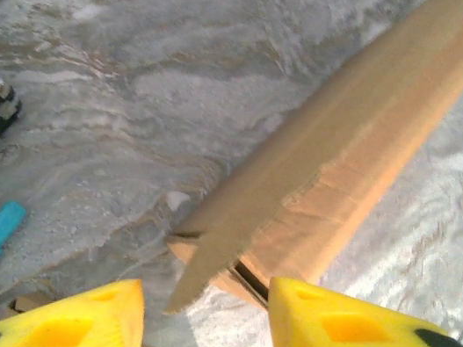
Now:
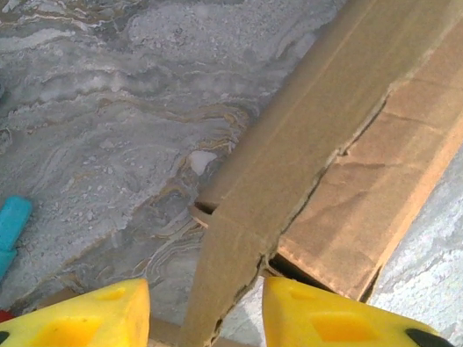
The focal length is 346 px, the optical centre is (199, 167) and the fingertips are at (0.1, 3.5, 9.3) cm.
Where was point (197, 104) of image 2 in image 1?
[180, 152]
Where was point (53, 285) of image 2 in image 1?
[27, 287]
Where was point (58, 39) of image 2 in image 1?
[76, 81]
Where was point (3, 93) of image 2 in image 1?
[21, 114]
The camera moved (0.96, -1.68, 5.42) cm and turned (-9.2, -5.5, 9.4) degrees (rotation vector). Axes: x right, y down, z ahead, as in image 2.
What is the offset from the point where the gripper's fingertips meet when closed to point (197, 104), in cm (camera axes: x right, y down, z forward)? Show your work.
Match in image 1: (180, 152)
Lens distortion: small
Corrected for the turn = (180, 152) rotated by (9.2, 5.5, -9.4) degrees = (206, 96)
Shift in x = 206 - 197 = 9 px, too small to triangulate
Depth ≈ 28.2 cm
Right of the camera = (x - centre x) * depth / focal length = (197 - 199) * 28.2 / 346 = -0.2 cm
Down from the camera = (y - centre y) * depth / focal length = (104 - 167) * 28.2 / 346 = -5.1 cm
Offset = (right, down, depth) - fingertips = (-0.2, -5.1, 28.2) - (0.1, 3.5, 9.3) = (-0.3, -8.6, 18.9) cm
Between the fingers? no
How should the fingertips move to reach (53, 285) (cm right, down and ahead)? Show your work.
Match in image 1: (27, 287)
Lens distortion: small
Corrected for the turn = (27, 287) rotated by (9.2, 5.5, -9.4) degrees = (89, 246)
Shift in y = 246 - 285 = -39 px
Pixels from centre = 246 - 167 = 79 px
Depth = (focal length * move down - pixels from centre * move ahead) / shift = (346 * (-1.68) - 79 * 5.42) / (-39) = (-581.28 - 428.18) / (-39) = -1009.46 / (-39) = 25.9 cm
Right of the camera ≈ -11.1 cm
Down from the camera ≈ 9.0 cm
Offset = (right, down, depth) - fingertips = (-11.1, 9.0, 25.9) - (0.1, 3.5, 9.3) = (-11.2, 5.5, 16.6) cm
Between the fingers? no
